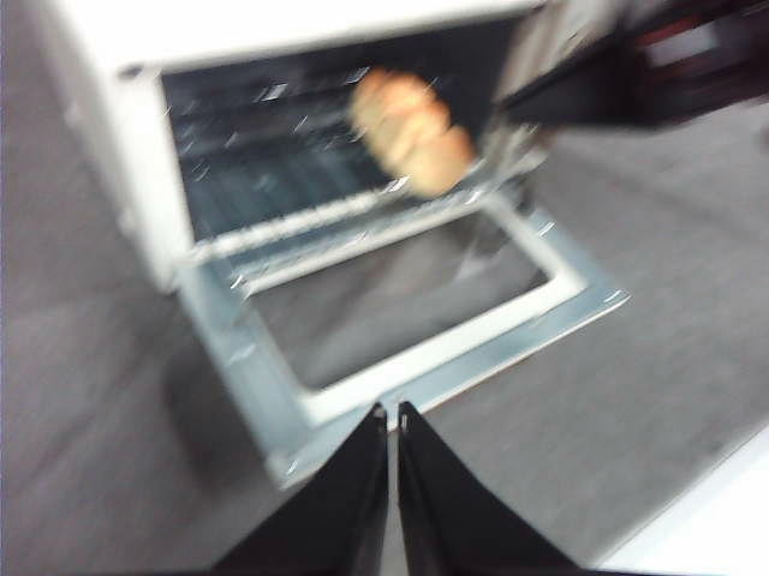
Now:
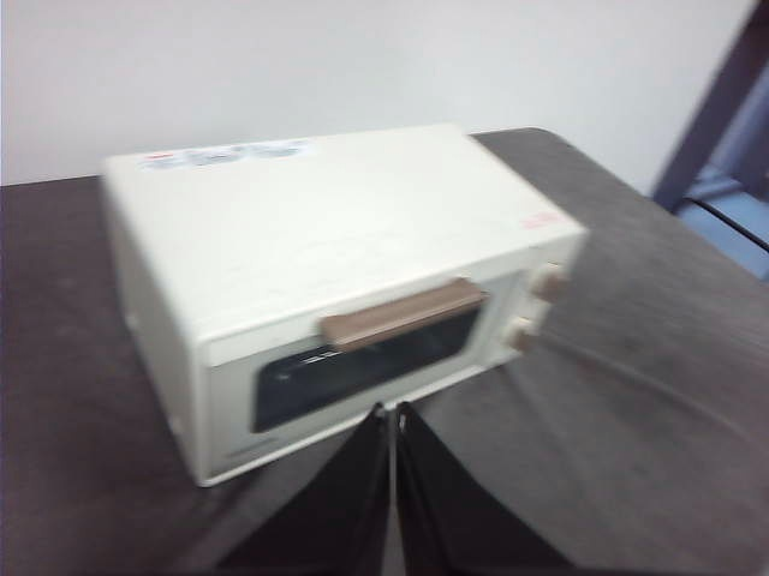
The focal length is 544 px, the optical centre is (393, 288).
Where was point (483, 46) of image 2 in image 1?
out of view
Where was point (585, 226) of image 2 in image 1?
hidden
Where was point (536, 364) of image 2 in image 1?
[565, 175]
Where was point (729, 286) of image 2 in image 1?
out of view
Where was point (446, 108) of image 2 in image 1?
out of view
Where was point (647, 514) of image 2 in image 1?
[688, 327]
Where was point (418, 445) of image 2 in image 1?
on the gripper
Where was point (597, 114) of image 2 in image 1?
out of view
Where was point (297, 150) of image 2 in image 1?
out of view
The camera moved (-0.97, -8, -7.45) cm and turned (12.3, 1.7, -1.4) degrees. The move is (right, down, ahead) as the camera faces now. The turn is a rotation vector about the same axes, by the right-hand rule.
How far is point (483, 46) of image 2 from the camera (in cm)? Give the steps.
Match in image 1: out of view, so can't triangulate
Depth by eye ≈ 93.9 cm
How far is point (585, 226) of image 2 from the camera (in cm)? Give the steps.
Match in image 1: hidden, so can't triangulate
Depth by eye ≈ 91.5 cm
